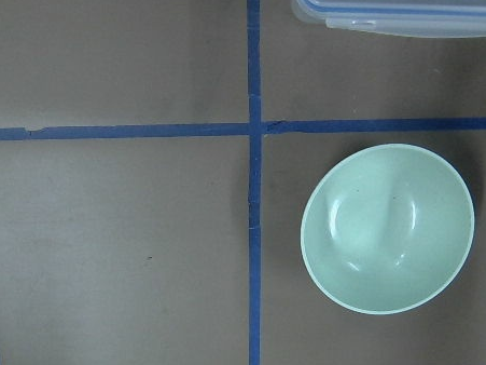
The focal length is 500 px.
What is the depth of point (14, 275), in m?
0.449
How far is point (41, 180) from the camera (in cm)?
42.6
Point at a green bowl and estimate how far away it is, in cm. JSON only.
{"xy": [387, 230], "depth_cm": 44.2}
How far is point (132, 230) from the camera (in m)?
0.440
